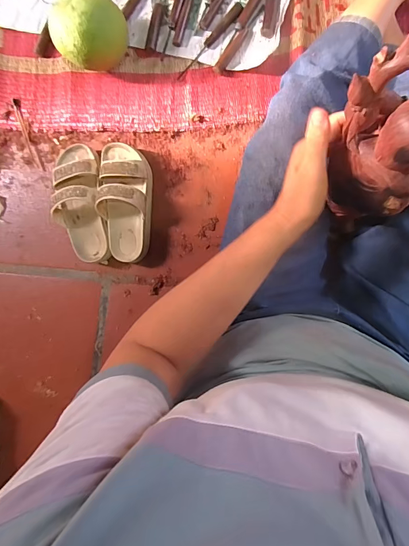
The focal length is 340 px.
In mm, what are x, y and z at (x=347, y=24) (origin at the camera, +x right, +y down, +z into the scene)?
(217, -377, 449)

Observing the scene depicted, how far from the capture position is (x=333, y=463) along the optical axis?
9.09 inches

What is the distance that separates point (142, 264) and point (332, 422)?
49.6cm

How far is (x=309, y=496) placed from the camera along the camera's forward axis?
0.685 feet

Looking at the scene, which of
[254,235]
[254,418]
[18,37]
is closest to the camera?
[254,418]

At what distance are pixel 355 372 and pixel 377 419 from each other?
0.299 feet

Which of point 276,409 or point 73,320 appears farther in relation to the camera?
point 73,320

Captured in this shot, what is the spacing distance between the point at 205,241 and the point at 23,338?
40.6 centimetres

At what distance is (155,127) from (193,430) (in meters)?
0.583

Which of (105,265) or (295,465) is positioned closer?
(295,465)

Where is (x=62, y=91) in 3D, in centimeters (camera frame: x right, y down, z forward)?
(-29.2, -38.0, 68.9)

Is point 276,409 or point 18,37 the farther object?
point 18,37

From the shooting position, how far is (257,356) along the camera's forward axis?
0.379 meters

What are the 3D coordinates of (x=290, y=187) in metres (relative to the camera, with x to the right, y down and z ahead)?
(0.083, -0.083, 0.313)

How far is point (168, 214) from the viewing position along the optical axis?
67.3 centimetres

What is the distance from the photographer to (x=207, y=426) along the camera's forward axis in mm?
242

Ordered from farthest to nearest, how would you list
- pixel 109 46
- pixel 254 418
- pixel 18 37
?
pixel 18 37 → pixel 109 46 → pixel 254 418

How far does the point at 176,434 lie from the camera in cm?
23.1

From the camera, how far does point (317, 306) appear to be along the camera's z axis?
1.394 feet

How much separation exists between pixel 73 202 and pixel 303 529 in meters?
0.633

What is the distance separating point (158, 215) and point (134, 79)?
0.948ft

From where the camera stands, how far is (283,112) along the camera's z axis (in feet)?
1.313

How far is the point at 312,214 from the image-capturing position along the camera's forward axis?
1.041 ft
